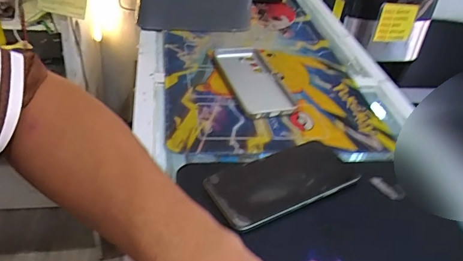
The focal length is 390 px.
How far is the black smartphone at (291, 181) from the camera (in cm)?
42.7
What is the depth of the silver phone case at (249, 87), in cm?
58.8
